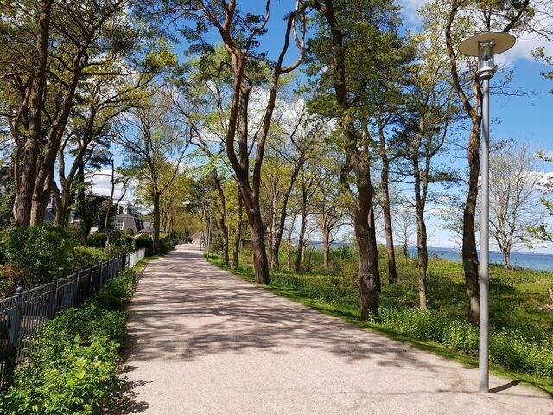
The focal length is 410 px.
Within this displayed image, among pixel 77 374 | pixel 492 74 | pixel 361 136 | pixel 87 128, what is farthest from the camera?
pixel 87 128

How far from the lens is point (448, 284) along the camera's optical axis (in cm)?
2484

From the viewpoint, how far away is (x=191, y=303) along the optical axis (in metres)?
11.3

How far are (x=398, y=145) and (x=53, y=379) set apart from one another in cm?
1597

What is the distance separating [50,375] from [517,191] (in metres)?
37.6

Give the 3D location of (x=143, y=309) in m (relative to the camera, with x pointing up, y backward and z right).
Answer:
(-2.53, -10.16, -3.30)

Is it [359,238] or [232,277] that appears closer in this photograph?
[359,238]

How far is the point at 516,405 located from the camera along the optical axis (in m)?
4.84

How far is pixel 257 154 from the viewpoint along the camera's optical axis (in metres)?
18.4

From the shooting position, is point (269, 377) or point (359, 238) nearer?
point (269, 377)

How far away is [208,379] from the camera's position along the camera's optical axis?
5309 millimetres

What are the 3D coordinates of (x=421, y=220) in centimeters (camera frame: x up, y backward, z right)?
(-53, -1728, 609)

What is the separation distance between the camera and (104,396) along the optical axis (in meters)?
4.19

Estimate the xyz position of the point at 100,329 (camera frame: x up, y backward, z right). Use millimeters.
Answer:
(-1845, -6195, -2653)

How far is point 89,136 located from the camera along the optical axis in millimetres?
19359

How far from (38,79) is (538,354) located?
13958 mm

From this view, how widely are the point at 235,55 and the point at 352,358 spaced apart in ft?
44.9

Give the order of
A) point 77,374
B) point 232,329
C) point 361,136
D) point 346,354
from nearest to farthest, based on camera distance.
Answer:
point 77,374, point 346,354, point 232,329, point 361,136

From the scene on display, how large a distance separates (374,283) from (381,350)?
3815 mm

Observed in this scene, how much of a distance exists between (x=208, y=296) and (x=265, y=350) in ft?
20.8

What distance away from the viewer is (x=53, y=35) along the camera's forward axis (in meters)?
15.8

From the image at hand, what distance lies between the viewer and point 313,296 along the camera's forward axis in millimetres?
15203

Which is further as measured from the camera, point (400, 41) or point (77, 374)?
point (400, 41)
